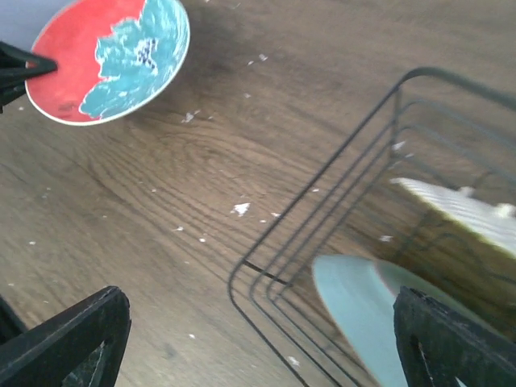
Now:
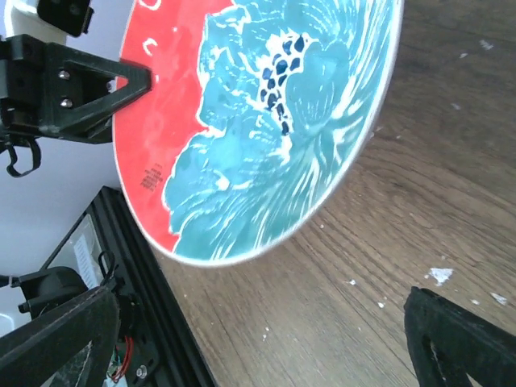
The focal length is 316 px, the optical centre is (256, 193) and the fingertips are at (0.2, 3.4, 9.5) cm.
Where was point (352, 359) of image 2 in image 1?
[182, 288]
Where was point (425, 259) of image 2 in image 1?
[231, 199]
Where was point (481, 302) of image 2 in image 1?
[266, 220]
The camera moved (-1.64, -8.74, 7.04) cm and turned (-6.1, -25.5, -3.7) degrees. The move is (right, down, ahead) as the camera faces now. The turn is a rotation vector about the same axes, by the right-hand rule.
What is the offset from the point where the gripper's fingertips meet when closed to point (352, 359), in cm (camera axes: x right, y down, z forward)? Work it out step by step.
Same point in image 1: (182, 288)
Lens distortion: small
Without the rotation = (182, 288) rotated by (6.1, 25.5, 3.7) degrees = (320, 251)
Parallax in y = 251 − 359 = -108 px
Pixels from centre = 251 − 193 = 58 px
Depth = (focal length × move down − pixels from centre × move ahead) ÷ parallax = (316 × (-8.74) − 58 × 7.04) ÷ (-108) = (-2761.84 − 408.32) ÷ (-108) = -3170.16 ÷ (-108) = 29.4 cm
Right of the camera ≈ 9.1 cm
Down from the camera ≈ 15.7 cm
From the fingertips = (right, down, depth) − fingertips = (9.1, 15.7, 29.4) − (0.2, 3.4, 9.5) = (8.9, 12.3, 19.9) cm
Is that point where the fingertips would close? no
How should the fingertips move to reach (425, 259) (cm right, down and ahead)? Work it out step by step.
Same point in image 1: (231, 199)
Lens distortion: small
Without the rotation = (231, 199) rotated by (6.1, 25.5, 3.7) degrees = (378, 167)
Parallax in y = 167 − 259 = -92 px
Pixels from centre = 167 − 193 = -26 px
Depth = (focal length × move down − pixels from centre × move ahead) ÷ parallax = (316 × (-8.74) − (-26) × 7.04) ÷ (-92) = (-2761.84 − (-183.04)) ÷ (-92) = -2578.8 ÷ (-92) = 28.0 cm
Right of the camera = (x − centre x) × depth ÷ focal length = (425 − 256) × 28.0 ÷ 316 = 15.0 cm
Down from the camera = (y − centre y) × depth ÷ focal length = (259 − 193) × 28.0 ÷ 316 = 5.8 cm
From the fingertips = (right, down, depth) − fingertips = (15.0, 5.8, 28.0) − (0.2, 3.4, 9.5) = (14.8, 2.4, 18.5) cm
Is that point where the fingertips would close? no
